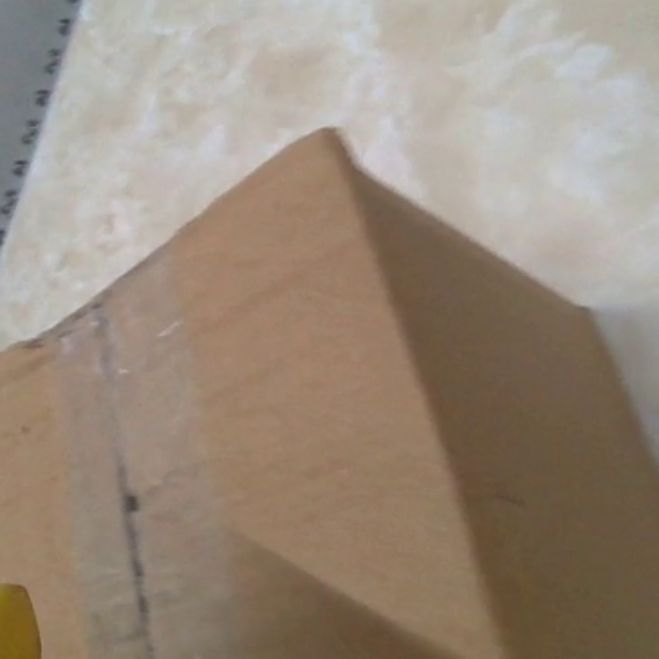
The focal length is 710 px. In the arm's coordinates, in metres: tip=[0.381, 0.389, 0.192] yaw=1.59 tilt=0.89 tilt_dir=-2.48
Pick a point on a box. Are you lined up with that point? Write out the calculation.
Box: pixel (320, 497)
Going straight down, the gripper lands at: (411, 608)
Gap right in the picture ≈ -0.017 m
Gap up in the picture ≈ 0.016 m
Picture right, in the arm's axes = (cos(yaw), sin(yaw)) = (cos(1.59), sin(1.59)) = (-0.019, 1.000)
Picture up, in the arm's axes = (-sin(yaw), cos(yaw)) = (-1.000, -0.019)
Move = gap right × picture right + gap up × picture up = -0.017 × (-0.019, 1.000) + 0.016 × (-1.000, -0.019) = (-0.016, -0.017) m
New position = tip + move = (0.381, 0.389) + (-0.016, -0.017) = (0.365, 0.372) m
Length of the move = √((-0.016)² + (-0.017)²) = 0.023 m
Lined up (within 0.02 m)? 0.023 ≥ 0.02, so no
